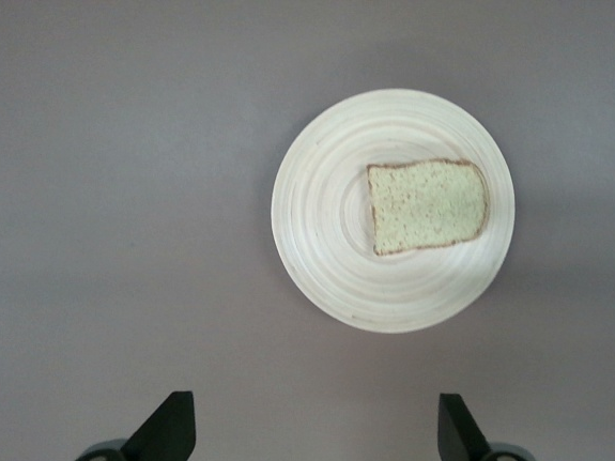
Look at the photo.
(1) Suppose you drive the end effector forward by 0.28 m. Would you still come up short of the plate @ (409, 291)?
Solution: Yes
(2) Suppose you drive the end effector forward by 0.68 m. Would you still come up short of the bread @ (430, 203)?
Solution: No
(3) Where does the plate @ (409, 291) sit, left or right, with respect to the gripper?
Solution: Right
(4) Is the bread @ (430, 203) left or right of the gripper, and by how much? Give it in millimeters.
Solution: 120 mm right
